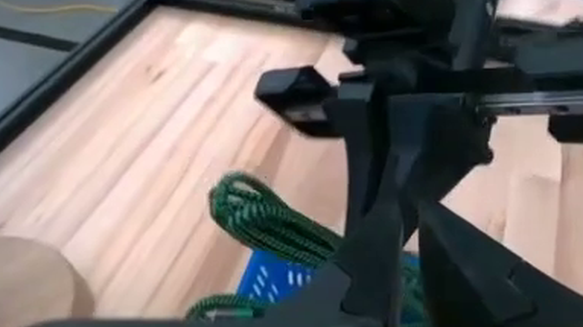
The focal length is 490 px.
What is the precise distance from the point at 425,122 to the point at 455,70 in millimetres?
31

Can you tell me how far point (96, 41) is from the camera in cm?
62.5

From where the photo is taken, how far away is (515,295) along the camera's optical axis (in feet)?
0.202

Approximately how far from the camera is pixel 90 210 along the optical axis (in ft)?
1.529

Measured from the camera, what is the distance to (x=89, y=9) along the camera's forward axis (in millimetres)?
2498

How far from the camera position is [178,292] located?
40.2 cm

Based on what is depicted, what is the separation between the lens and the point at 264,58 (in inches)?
23.48

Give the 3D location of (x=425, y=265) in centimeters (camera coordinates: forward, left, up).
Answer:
(9.4, -2.6, -2.0)

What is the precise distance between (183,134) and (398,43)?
0.331 meters

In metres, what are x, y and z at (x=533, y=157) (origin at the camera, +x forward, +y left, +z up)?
(0.453, -0.236, 0.005)

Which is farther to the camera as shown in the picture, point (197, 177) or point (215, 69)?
point (215, 69)

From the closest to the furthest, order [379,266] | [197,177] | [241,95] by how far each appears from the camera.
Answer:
1. [379,266]
2. [197,177]
3. [241,95]

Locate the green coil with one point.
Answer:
[274,219]

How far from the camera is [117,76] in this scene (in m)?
0.594

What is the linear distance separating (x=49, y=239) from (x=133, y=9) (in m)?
0.343

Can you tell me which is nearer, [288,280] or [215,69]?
[288,280]

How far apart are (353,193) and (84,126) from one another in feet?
1.304

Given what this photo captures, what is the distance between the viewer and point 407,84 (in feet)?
0.745
